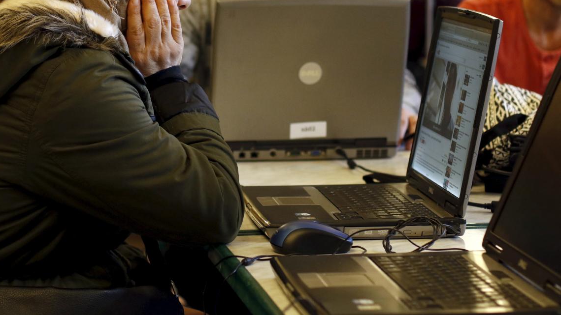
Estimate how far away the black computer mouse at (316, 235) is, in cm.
116.0
